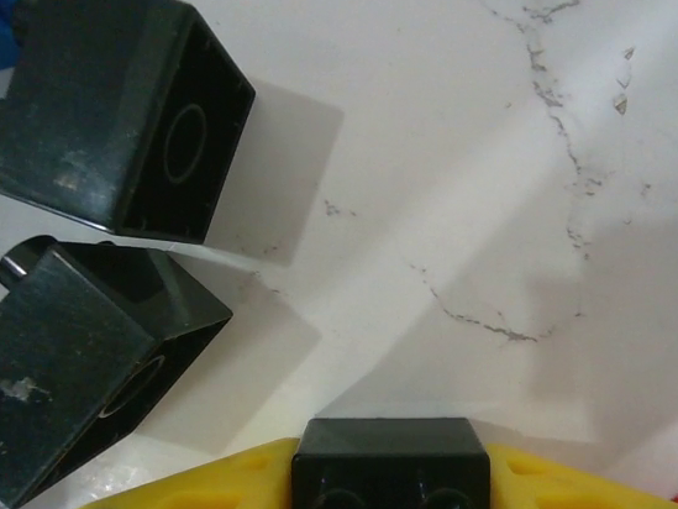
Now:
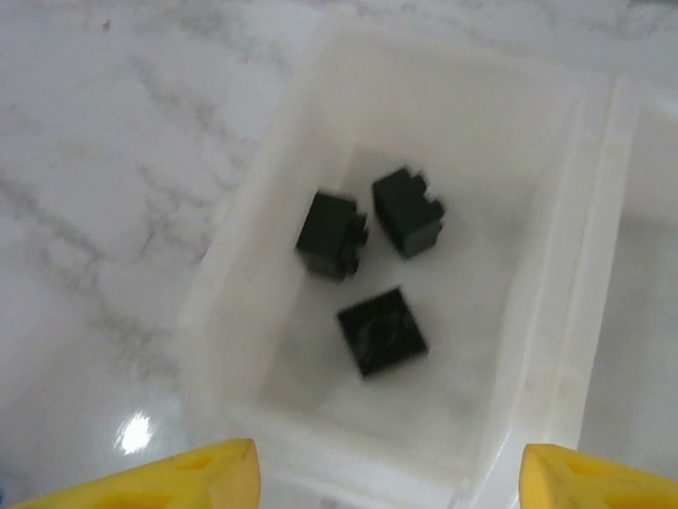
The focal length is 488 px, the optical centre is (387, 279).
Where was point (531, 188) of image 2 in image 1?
out of view
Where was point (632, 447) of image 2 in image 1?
out of view
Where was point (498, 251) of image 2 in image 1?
out of view
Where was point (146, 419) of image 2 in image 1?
out of view
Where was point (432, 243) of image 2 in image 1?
out of view
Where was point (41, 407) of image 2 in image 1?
out of view
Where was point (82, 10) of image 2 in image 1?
out of view
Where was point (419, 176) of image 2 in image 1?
out of view
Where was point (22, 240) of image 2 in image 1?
out of view
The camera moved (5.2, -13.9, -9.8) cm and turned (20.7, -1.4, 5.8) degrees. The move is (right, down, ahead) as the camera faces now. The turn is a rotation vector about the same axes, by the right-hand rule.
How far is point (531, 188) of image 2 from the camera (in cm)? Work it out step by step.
Same point in image 1: out of view, so can't triangulate
Depth ≈ 24.6 cm
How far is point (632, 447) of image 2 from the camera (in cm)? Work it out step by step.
Same point in image 1: out of view, so can't triangulate
Depth ≈ 21.3 cm
